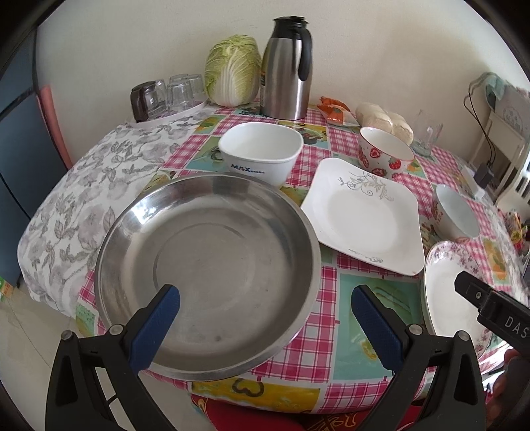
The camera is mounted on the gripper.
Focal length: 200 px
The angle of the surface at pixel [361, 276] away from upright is 90 degrees.
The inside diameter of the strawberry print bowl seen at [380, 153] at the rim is 110 mm.
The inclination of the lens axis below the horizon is 49 degrees.
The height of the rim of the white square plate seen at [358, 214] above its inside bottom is 23 mm.
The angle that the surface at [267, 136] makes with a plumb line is 14 degrees.
